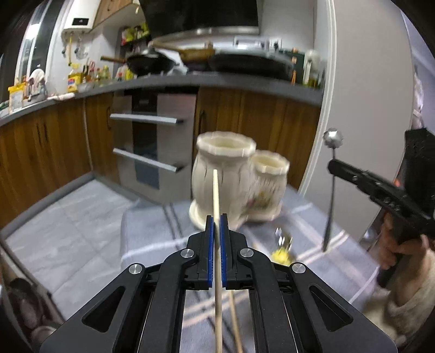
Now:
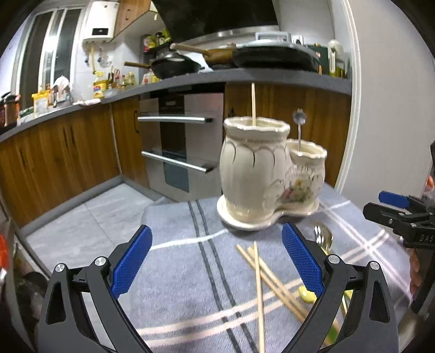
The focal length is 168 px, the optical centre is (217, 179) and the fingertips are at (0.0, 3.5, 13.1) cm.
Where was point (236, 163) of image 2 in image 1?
[206, 179]
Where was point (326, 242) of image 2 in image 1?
[286, 243]
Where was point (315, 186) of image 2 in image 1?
[276, 196]
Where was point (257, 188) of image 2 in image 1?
[224, 199]
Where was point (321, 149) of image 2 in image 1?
[284, 163]
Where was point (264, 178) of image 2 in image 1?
[231, 192]
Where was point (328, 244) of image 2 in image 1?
[287, 245]
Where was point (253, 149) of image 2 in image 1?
[222, 166]
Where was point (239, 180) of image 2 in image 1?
[209, 193]
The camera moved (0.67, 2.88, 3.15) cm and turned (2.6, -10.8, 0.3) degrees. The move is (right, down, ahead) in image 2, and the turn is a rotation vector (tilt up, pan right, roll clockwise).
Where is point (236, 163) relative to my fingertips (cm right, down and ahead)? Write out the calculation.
Match in image 1: (206, 179)
Lens distortion: small
Corrected for the turn = (206, 179) rotated by (-2.6, 10.8, -0.3) degrees = (238, 187)
Parallax in y = 187 - 163 = 24 px
Pixels from centre = 187 - 179 = 8 px
Depth = (focal length * move down - pixels from centre * move ahead) / parallax = (168 * 2.88 - 8 * 3.15) / 24 = (483.84 - 25.2) / 24 = 458.64 / 24 = 19.1 cm
Right of the camera = (x - centre x) * depth / focal length = (236 - 217) * 19.1 / 168 = 2.2 cm
Down from the camera = (y - centre y) * depth / focal length = (163 - 179) * 19.1 / 168 = -1.8 cm
Offset = (right, down, depth) - fingertips = (2.2, -1.8, 19.1) - (0.0, 3.5, 13.1) = (2.2, -5.3, 6.0) cm
Would the fingertips close on that exact spot? no
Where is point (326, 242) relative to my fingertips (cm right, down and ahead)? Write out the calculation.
Match in image 1: (286, 243)
Lens distortion: too large to triangulate
Depth by eye: about 18.7 cm
Right of the camera: about 15.4 cm
Down from the camera: about 8.9 cm
Offset = (right, down, depth) - fingertips = (15.4, 8.9, 18.7) - (0.0, 3.5, 13.1) = (15.4, 5.4, 5.6) cm
Would the fingertips close on that exact spot? no
